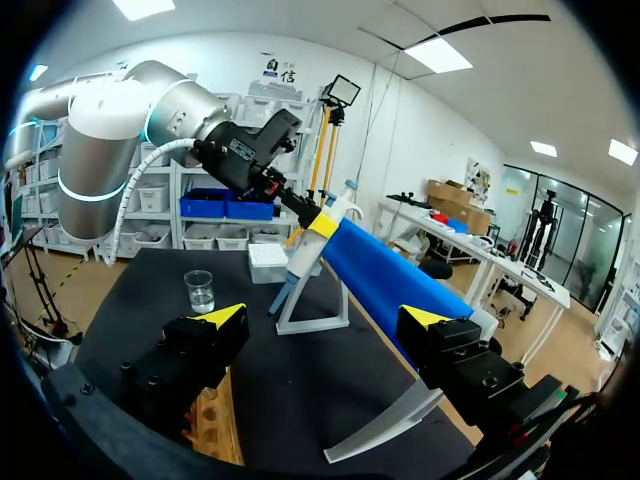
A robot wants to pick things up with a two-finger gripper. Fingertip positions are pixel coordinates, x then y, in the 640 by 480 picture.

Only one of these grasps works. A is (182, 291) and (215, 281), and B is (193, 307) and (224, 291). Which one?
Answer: A

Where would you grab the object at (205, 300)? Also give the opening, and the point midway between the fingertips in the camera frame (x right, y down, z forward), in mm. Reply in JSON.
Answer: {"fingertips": [[182, 290], [217, 286]], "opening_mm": 86, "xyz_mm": [-277, 122, 400]}

